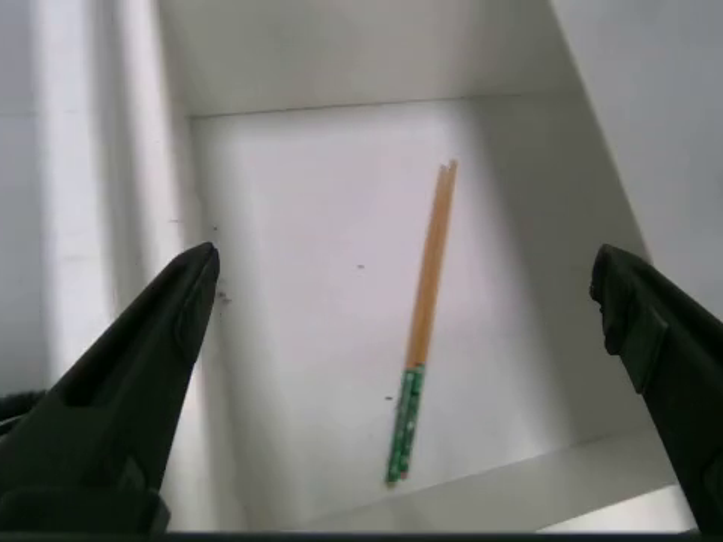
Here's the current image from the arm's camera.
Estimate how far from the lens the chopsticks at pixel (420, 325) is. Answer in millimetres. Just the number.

320

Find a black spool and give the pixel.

No black spool in view

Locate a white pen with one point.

Not in this picture

